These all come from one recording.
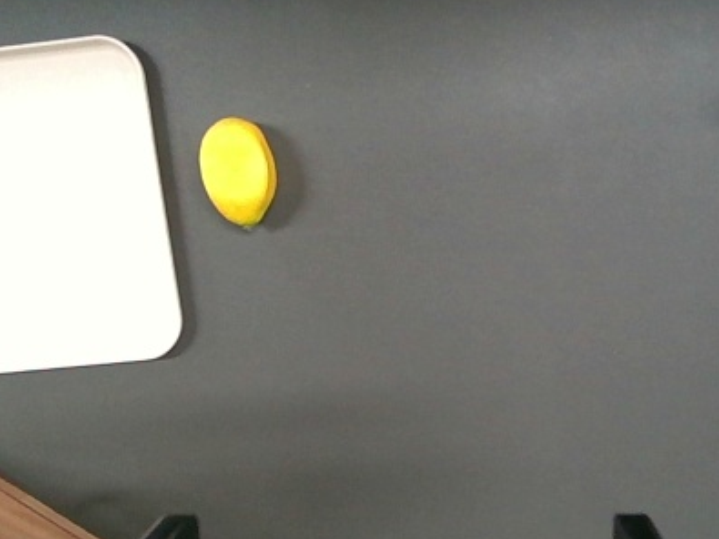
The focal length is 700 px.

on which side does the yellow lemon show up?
Left.
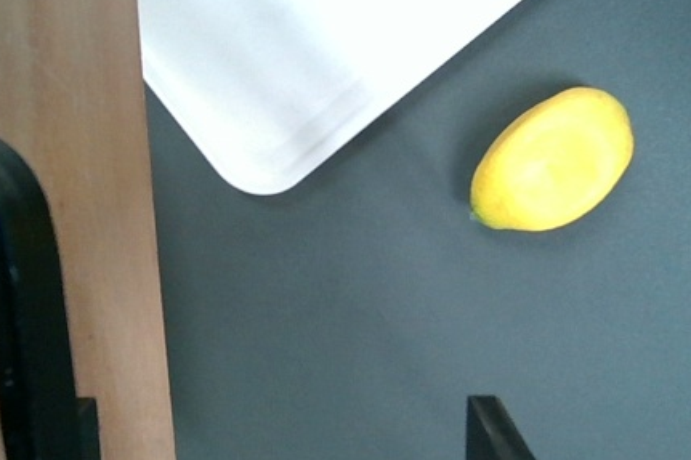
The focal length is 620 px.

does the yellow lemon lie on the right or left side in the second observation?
Right.
